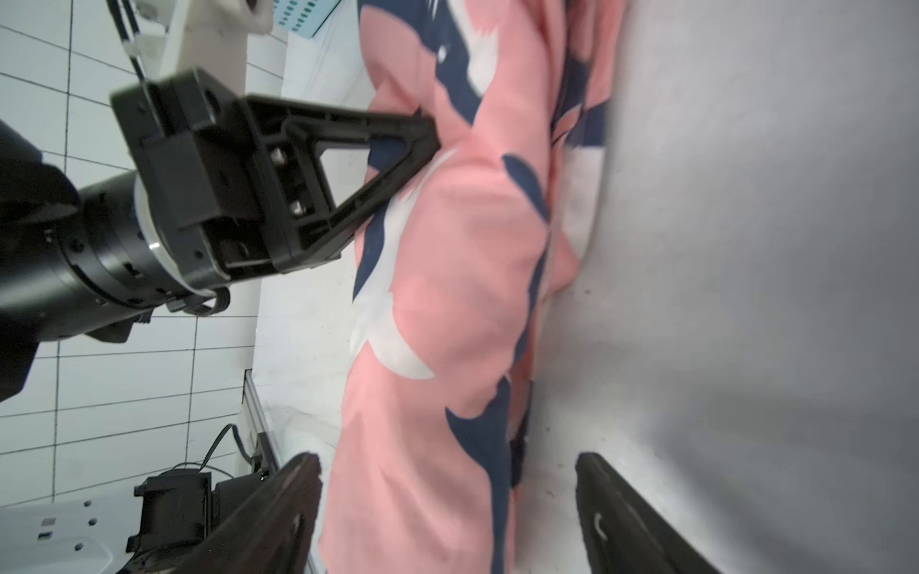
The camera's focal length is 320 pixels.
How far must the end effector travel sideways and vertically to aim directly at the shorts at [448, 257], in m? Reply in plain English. You'd go 0.002 metres to the left and 0.049 metres up.
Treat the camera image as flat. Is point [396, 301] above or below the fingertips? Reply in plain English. Point [396, 301] appears above the fingertips in the camera image.
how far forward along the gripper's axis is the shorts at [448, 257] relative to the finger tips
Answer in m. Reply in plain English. About 0.034 metres.
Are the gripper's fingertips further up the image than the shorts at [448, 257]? No.
